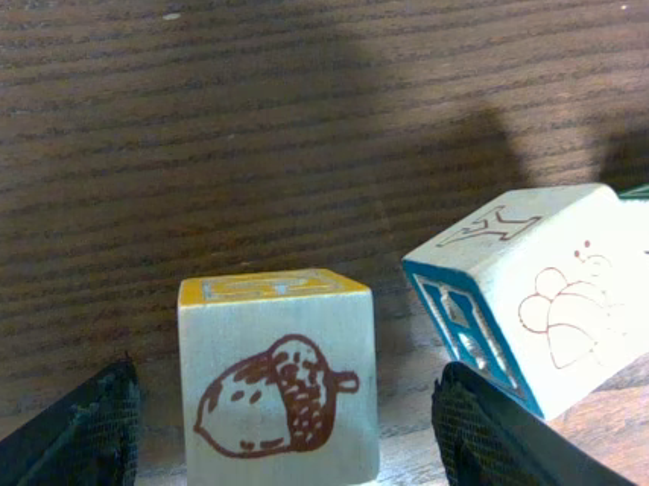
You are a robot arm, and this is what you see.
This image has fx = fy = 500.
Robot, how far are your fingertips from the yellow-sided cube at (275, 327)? 0.027 m.
